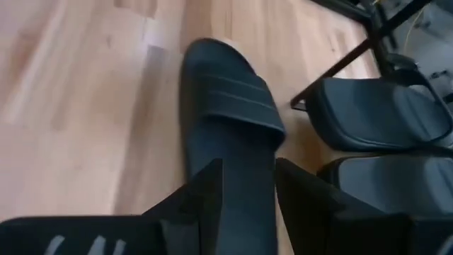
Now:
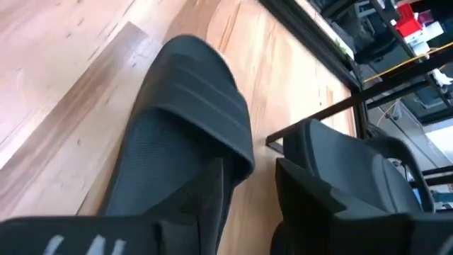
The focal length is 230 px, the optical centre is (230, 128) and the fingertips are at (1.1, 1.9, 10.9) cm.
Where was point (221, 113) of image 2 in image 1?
[249, 101]
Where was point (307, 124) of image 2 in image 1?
[321, 85]
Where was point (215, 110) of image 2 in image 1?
[245, 101]
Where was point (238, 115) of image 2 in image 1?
[263, 97]
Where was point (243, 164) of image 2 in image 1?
[276, 135]
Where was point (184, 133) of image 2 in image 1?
[226, 124]
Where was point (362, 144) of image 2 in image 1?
[380, 83]
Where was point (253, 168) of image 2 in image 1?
[285, 135]
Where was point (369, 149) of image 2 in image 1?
[388, 84]
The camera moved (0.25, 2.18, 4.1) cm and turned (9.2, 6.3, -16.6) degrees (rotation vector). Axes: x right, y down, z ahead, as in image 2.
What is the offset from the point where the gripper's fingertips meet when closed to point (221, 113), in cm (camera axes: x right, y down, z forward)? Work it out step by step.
Match in image 1: (249, 101)
Lens distortion: small
Without the rotation = (249, 101) rotated by (-9.2, -6.3, 16.6) degrees = (225, 140)
Parallax in y = 140 − 113 = 27 px
Pixels from centre = 140 − 128 = 12 px
Depth = (focal length × move down − pixels from centre × move ahead) / parallax = (230 × 2.18 − 12 × 4.1) / 27 = (501.4 − 49.2) / 27 = 452.2 / 27 = 16.7 cm
Right of the camera = (x − centre x) × depth / focal length = (221 − 230) × 16.7 / 230 = -0.7 cm
Down from the camera = (y − centre y) × depth / focal length = (113 − 128) × 16.7 / 230 = -1.1 cm
From the fingertips = (right, down, depth) − fingertips = (-0.7, -1.1, 16.7) − (1.1, 1.9, 10.9) = (-1.8, -3.0, 5.8) cm
Between the fingers? no
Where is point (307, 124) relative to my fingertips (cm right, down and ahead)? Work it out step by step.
Match in image 1: (321, 85)
Lens distortion: small
Without the rotation = (321, 85) rotated by (-9.2, -6.3, 16.6) degrees = (295, 146)
Parallax in y = 146 − 124 = 22 px
Pixels from centre = 146 − 128 = 18 px
Depth = (focal length × move down − pixels from centre × move ahead) / parallax = (230 × 2.18 − 18 × 4.1) / 22 = (501.4 − 73.8) / 22 = 427.6 / 22 = 19.4 cm
Right of the camera = (x − centre x) × depth / focal length = (307 − 230) × 19.4 / 230 = 6.5 cm
Down from the camera = (y − centre y) × depth / focal length = (124 − 128) × 19.4 / 230 = -0.3 cm
From the fingertips = (right, down, depth) − fingertips = (6.5, -0.3, 19.4) − (1.1, 1.9, 10.9) = (5.4, -2.2, 8.5) cm
Between the fingers? no
